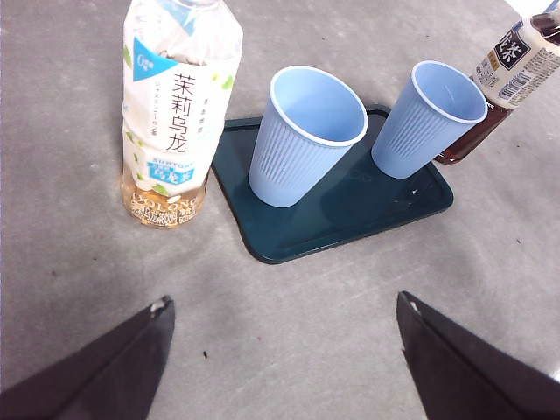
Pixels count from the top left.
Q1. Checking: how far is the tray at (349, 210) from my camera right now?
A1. 402 mm

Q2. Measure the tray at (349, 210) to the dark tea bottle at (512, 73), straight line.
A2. 203 mm

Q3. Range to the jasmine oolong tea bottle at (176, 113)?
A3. 223 mm

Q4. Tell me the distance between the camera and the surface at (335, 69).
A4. 531 mm

